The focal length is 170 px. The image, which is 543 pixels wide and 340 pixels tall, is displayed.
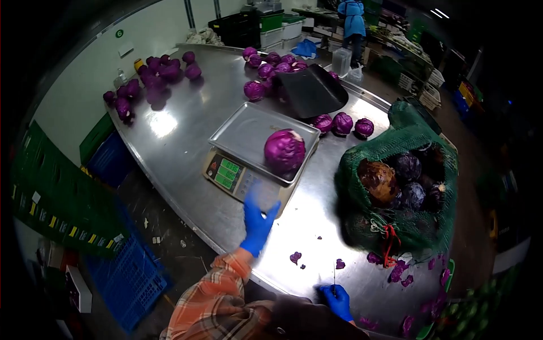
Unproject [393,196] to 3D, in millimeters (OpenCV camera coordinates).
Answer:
(315, 69, 382)

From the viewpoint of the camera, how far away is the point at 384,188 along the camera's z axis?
1.229ft

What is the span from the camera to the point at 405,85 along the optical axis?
2.148 metres

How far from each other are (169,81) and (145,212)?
116.2 centimetres

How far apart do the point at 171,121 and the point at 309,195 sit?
0.773 m

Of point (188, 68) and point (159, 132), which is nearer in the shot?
point (159, 132)

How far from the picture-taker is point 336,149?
27.85 inches

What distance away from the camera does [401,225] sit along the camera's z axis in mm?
400

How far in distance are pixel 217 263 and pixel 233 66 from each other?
2643mm

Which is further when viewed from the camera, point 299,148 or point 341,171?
point 341,171

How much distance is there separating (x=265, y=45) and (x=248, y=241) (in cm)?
261.5

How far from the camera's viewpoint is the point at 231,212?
57.1cm

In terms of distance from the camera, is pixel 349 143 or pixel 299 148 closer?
pixel 299 148

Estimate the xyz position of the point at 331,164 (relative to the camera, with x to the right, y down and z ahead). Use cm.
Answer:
(22.3, -2.2, 66.8)

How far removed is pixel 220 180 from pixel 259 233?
274 millimetres

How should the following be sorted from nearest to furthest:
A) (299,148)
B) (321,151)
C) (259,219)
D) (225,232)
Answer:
(259,219) < (299,148) < (225,232) < (321,151)

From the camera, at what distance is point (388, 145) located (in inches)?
19.93

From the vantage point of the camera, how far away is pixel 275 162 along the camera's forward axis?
463 millimetres

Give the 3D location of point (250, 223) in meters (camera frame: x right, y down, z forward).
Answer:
(-0.061, 0.131, 0.414)

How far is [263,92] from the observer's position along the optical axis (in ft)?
2.627

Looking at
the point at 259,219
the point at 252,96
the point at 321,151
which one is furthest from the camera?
the point at 252,96

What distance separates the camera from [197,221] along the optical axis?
55.4cm

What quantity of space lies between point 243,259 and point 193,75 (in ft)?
3.551
